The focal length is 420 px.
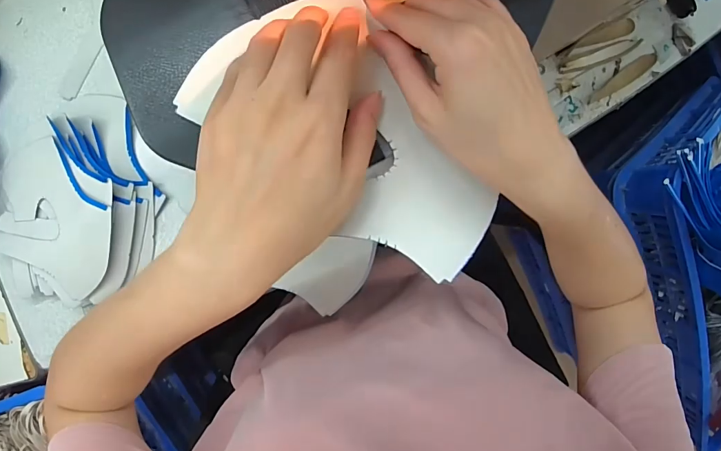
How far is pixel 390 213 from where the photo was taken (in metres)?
0.23

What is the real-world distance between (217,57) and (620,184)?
60.4 cm

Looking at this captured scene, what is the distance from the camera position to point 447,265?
0.24 m

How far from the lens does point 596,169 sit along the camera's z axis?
0.66m

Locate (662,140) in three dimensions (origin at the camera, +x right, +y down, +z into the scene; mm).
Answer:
(523, -114, 572)

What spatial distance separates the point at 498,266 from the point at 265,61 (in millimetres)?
517

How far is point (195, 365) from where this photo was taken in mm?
773

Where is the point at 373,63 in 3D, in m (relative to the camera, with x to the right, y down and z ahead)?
(0.010, -0.090, 0.226)

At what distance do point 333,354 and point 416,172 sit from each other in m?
0.19

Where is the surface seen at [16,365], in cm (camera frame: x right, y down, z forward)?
(-44.3, 21.2, 40.8)

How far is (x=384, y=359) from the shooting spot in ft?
1.07

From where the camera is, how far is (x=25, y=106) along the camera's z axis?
374 millimetres

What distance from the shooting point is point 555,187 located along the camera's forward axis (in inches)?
8.18

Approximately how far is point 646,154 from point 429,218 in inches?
22.83

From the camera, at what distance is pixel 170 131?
0.22m

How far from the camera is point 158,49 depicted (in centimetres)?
21.7
